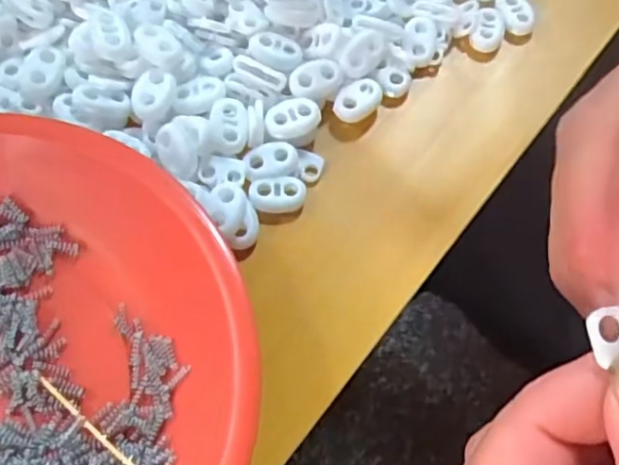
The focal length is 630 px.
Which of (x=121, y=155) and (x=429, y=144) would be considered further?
(x=429, y=144)

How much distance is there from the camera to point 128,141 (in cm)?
24.6

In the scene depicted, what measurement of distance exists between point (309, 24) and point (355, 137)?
0.168ft

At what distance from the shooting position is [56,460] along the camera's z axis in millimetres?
201

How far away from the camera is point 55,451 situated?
203mm

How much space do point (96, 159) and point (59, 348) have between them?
6.8cm

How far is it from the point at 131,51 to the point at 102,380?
127 millimetres

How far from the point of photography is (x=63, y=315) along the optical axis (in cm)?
22.6

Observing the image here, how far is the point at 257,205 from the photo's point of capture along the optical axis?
24.5cm

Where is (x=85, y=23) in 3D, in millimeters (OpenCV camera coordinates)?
(-88, -83, 253)

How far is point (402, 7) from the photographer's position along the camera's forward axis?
0.281m

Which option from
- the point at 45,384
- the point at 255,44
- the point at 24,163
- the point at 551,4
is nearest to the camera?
the point at 45,384

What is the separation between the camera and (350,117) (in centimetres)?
25.9

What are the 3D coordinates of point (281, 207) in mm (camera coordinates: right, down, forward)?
(-11, -10, 244)

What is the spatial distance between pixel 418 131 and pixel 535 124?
5.0 cm

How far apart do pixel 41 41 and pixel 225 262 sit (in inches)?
4.93

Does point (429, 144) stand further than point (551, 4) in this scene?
No

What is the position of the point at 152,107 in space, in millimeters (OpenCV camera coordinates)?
(-60, -48, 245)

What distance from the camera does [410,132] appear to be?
10.46 inches

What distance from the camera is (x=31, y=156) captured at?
0.235 meters

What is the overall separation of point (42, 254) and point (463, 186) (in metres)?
0.164

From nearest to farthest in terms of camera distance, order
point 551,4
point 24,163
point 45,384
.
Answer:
point 45,384
point 24,163
point 551,4
